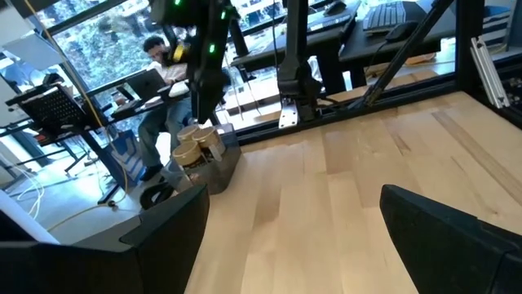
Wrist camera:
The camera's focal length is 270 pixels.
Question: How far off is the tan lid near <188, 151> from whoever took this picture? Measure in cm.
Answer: 56.9

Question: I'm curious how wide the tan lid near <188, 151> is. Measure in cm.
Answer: 5.7

